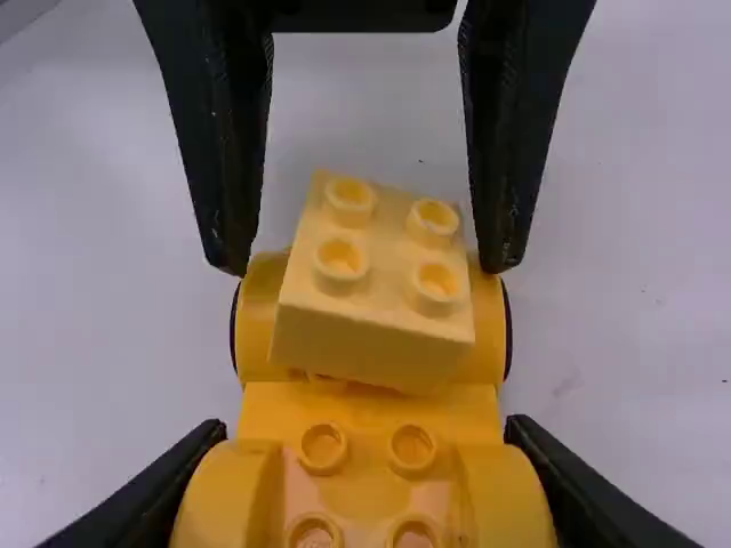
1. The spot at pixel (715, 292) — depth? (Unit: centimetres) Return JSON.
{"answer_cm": 12.6}
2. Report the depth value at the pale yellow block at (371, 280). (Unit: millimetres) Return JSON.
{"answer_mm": 78}
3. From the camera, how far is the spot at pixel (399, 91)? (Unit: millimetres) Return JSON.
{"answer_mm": 213}
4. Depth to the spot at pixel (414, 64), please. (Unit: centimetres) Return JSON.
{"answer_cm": 23.2}
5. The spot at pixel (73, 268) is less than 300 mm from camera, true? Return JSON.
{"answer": true}
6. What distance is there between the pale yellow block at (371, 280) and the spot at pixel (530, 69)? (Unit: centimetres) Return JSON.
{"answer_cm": 4.5}
